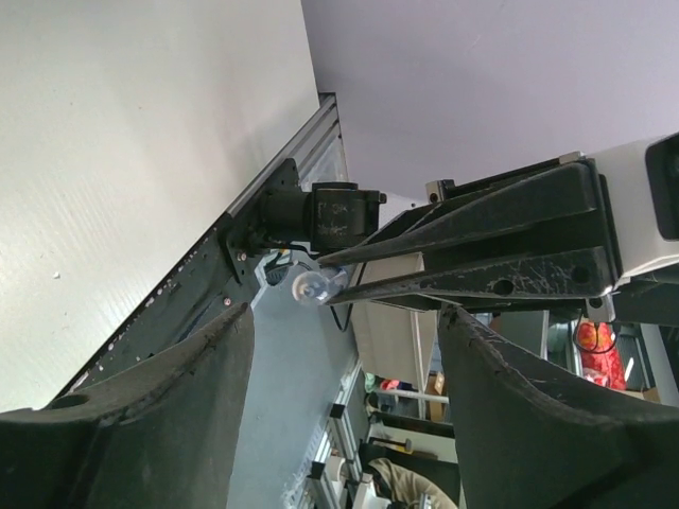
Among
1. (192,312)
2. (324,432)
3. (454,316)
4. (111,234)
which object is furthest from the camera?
(324,432)

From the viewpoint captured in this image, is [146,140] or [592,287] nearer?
[592,287]

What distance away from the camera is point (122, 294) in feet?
1.244

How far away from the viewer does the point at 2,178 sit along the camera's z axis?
0.926 ft

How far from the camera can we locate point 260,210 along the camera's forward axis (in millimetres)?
557

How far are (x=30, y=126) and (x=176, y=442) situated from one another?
0.977 feet

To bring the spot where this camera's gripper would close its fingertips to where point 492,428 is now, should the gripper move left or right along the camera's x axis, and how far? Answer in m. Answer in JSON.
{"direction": "right", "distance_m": 0.029}

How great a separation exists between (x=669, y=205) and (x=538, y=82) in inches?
22.50

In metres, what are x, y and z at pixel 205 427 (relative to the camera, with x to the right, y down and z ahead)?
(-0.028, 0.037, 0.097)

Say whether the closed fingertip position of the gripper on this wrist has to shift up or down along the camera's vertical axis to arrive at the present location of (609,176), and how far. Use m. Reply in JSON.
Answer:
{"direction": "up", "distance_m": 0.053}

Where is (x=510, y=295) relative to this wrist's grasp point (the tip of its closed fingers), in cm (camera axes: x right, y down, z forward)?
(7.5, 0.0, 5.3)

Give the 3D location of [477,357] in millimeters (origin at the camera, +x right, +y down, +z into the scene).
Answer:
(30, 23, 99)

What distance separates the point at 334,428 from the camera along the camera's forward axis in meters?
0.889

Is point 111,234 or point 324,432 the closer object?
point 111,234

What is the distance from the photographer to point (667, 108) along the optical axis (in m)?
0.646

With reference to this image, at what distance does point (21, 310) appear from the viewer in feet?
0.980

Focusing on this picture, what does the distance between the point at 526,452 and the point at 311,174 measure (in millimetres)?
664

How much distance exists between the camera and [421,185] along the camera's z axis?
0.849m

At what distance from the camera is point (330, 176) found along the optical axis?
795 mm

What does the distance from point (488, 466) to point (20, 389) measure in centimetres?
32.1

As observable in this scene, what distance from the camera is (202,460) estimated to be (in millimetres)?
95

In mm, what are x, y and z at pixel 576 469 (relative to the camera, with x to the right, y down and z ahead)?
(30, 28, 57)

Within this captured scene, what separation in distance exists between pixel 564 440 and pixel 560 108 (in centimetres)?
74.7

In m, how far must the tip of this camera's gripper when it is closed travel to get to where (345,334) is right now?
0.791

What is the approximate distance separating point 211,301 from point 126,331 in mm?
115

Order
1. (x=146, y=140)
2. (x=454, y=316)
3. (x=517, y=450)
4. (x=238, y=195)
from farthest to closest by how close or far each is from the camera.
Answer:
1. (x=238, y=195)
2. (x=146, y=140)
3. (x=454, y=316)
4. (x=517, y=450)

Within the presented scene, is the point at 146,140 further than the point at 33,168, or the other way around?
the point at 146,140
